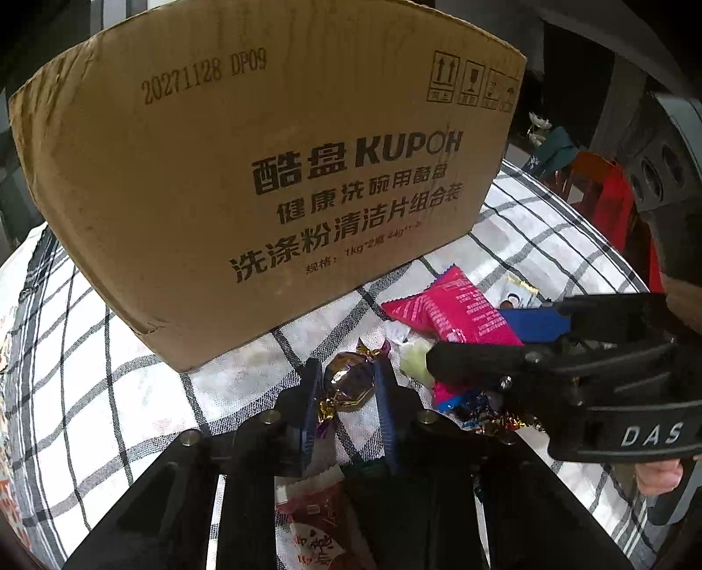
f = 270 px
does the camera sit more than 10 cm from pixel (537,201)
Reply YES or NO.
YES
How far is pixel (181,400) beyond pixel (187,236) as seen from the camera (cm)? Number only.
4.4
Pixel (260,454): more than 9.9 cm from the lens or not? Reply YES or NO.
NO
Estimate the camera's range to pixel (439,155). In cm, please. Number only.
11.1
